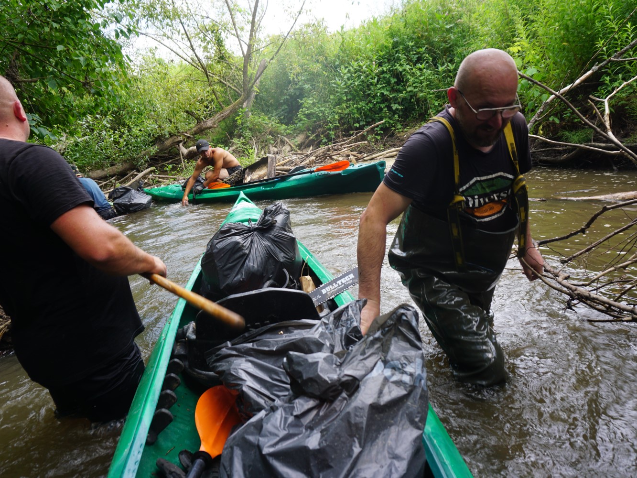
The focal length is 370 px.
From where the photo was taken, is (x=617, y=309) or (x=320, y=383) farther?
(x=617, y=309)

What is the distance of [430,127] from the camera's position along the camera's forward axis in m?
1.84

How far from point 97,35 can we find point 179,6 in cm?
1348

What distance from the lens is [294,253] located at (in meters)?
2.98

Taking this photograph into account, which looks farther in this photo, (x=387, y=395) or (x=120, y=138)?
(x=120, y=138)

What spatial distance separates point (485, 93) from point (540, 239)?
3445mm

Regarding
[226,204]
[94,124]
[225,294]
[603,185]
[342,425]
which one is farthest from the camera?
[94,124]

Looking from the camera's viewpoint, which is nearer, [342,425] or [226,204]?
[342,425]

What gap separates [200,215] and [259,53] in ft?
43.6

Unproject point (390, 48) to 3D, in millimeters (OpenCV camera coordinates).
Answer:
(2594, -6924, 13496)

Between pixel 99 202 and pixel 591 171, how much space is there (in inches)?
373

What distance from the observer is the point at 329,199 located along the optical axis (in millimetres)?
8476

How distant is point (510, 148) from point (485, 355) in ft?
3.65

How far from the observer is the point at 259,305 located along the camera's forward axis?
6.11 ft

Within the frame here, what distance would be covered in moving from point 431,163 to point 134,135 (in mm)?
15379

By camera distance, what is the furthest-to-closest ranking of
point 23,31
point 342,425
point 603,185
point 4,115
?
1. point 603,185
2. point 23,31
3. point 4,115
4. point 342,425

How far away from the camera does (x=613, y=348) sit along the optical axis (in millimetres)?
2566

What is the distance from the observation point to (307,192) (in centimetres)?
872

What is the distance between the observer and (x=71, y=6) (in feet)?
14.9

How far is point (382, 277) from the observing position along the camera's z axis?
4.09 metres

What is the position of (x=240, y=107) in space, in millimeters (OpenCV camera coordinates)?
(-3844, -6422, 17792)

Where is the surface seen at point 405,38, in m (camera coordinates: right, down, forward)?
(3.10, -7.14, 13.23)

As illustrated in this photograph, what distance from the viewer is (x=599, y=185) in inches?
246
